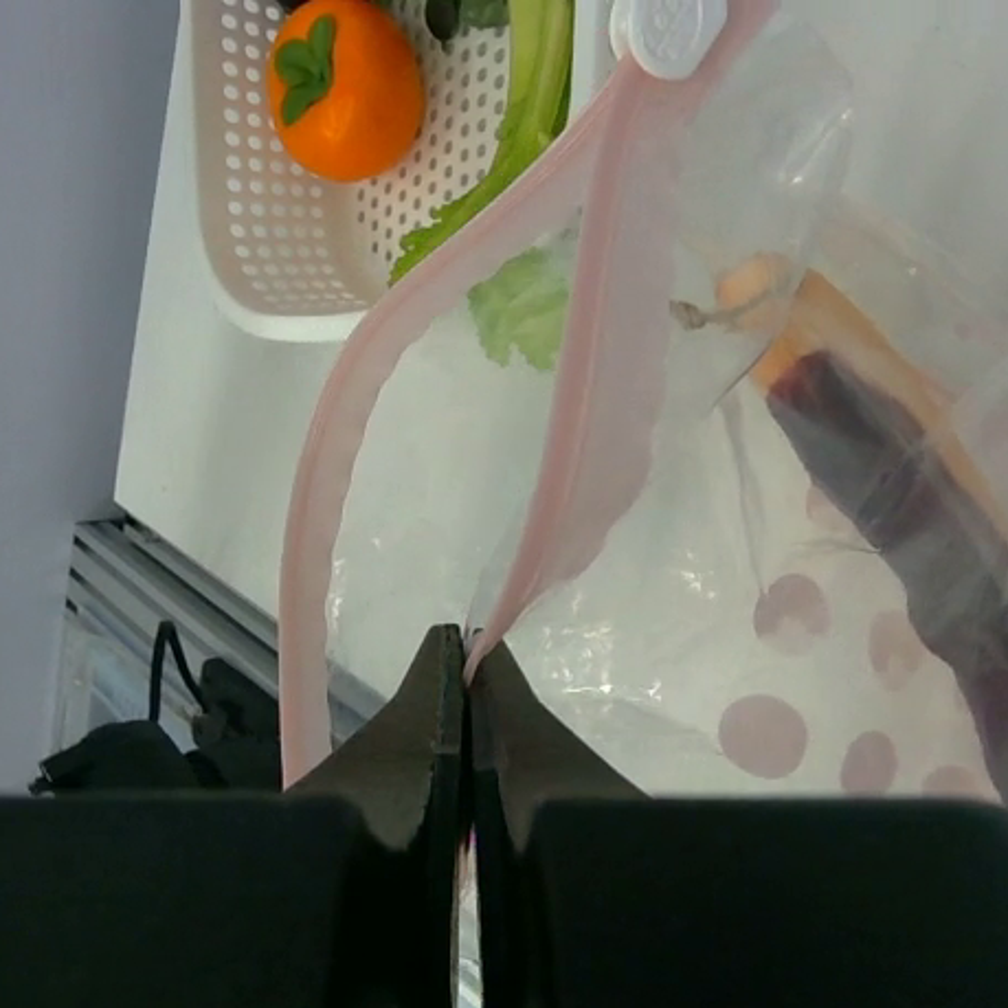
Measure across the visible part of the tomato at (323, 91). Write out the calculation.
Physical size ≈ 7.7 cm
Edges: (271, 91), (422, 91)
Size in the image = 422 - 271 = 151 px
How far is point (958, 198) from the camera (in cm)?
29.5
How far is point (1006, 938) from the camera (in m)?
0.03
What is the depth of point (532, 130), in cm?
34.7
